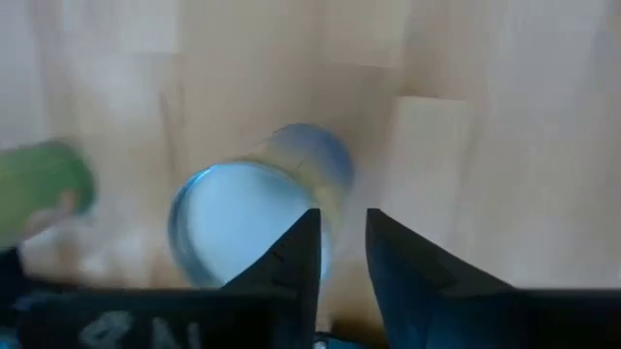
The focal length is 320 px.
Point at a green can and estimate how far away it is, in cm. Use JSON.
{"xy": [46, 174], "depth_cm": 22.9}
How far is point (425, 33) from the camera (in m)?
0.173
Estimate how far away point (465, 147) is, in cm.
18.5
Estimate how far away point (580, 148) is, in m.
0.172
